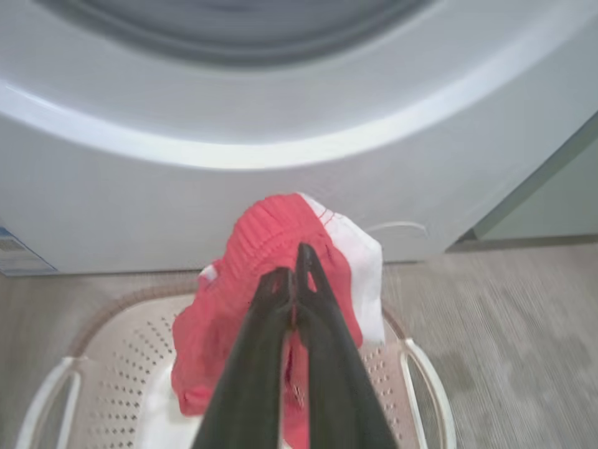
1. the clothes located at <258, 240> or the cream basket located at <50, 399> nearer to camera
The clothes
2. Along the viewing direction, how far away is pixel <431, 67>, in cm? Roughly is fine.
Approximately 21 cm
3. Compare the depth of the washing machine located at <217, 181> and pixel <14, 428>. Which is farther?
Pixel <14, 428>
